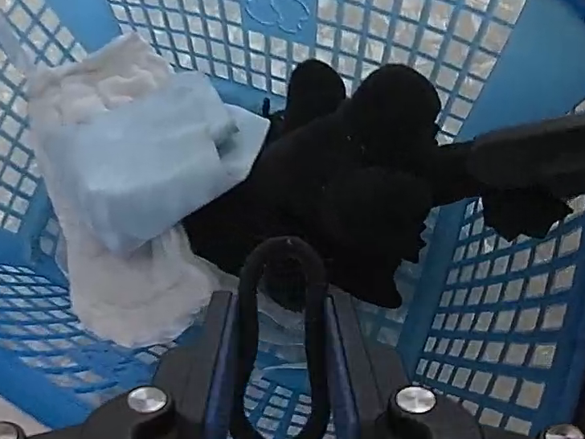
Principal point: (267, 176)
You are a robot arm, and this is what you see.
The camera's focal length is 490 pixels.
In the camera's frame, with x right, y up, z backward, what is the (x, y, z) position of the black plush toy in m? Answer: (0.028, -0.008, -0.144)
